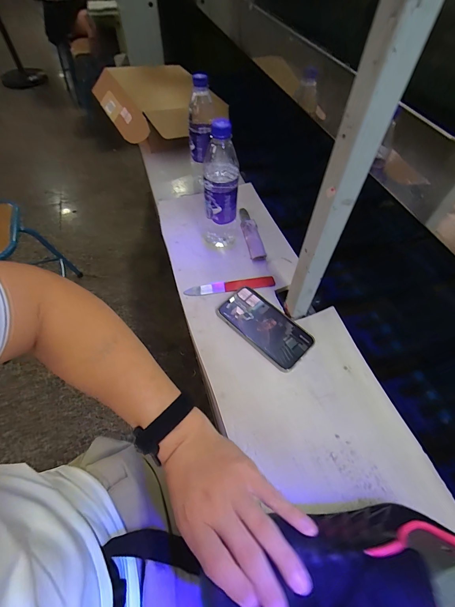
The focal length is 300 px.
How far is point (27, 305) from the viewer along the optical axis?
297mm

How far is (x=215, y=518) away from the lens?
25.4 cm

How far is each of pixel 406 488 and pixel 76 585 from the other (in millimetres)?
387

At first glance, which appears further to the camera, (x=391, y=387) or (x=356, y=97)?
(x=391, y=387)

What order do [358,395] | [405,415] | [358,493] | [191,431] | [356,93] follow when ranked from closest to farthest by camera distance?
[356,93]
[191,431]
[358,493]
[358,395]
[405,415]

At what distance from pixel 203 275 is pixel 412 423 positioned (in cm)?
44.1

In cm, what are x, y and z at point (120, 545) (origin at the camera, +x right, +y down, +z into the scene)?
(-13.0, 29.5, 36.0)

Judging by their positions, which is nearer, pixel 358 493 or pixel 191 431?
pixel 191 431

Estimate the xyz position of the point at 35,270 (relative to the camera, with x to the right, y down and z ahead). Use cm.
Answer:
(-20.1, -3.5, 31.2)

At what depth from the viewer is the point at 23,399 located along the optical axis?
113.7 centimetres

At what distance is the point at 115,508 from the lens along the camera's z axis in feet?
1.409

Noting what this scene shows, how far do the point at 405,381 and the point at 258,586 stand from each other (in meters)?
0.434

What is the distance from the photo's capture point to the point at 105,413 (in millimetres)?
1103

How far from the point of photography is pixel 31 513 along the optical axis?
0.318 meters

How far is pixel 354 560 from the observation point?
247 mm

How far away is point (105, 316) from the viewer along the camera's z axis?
1.113 feet

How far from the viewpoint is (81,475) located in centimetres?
46.2

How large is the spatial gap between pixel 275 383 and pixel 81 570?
307 mm

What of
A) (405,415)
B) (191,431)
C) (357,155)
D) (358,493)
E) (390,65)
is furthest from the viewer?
(405,415)

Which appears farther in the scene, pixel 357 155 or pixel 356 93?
pixel 357 155

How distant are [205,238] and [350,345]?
1.128ft

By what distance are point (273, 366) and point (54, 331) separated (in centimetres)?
30.5

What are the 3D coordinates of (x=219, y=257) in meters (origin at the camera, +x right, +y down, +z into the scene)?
(-0.015, -0.091, 0.593)
